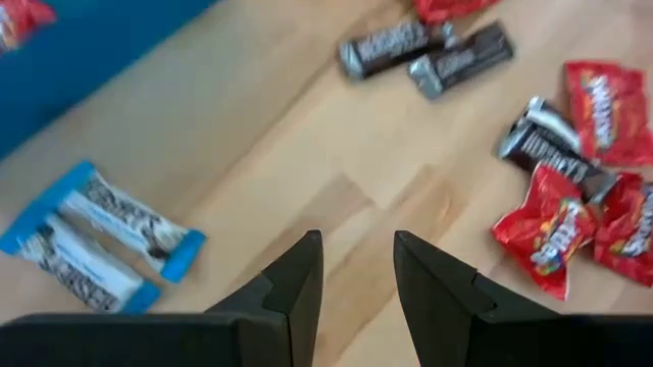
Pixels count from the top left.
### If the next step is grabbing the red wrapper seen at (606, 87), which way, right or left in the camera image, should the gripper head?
right

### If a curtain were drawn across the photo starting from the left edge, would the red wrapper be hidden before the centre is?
no

